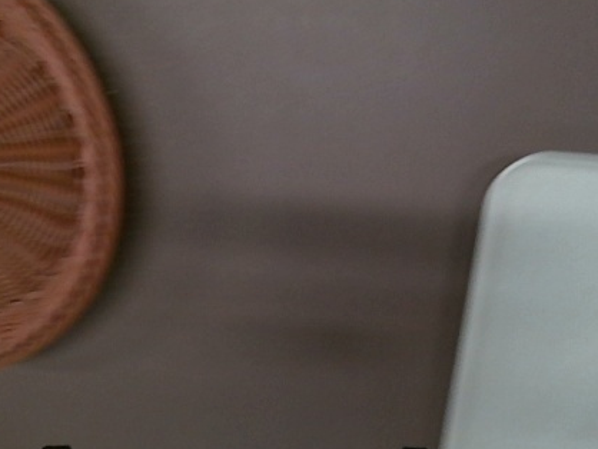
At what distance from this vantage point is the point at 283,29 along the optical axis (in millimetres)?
366

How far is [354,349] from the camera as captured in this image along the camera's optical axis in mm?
404

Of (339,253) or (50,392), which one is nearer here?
(339,253)

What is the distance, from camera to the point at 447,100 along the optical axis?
1.200 ft

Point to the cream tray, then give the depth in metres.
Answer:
[578,342], 0.385 metres

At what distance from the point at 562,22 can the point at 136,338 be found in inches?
14.14

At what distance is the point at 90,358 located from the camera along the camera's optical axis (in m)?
0.424

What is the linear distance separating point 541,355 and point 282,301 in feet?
0.616

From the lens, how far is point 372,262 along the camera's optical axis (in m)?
0.390

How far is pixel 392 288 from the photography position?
1.289 feet

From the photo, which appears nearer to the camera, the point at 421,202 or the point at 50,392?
the point at 421,202

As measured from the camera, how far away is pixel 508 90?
1.187 ft

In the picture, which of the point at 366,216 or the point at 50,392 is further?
the point at 50,392

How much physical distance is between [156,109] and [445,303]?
0.790 feet

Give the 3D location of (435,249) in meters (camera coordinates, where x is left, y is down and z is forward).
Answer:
(-0.094, 0.018, 0.385)

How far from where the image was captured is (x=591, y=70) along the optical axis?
0.356m

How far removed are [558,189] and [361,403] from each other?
205mm

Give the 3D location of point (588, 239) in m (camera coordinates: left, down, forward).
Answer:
(-0.192, 0.011, 0.372)
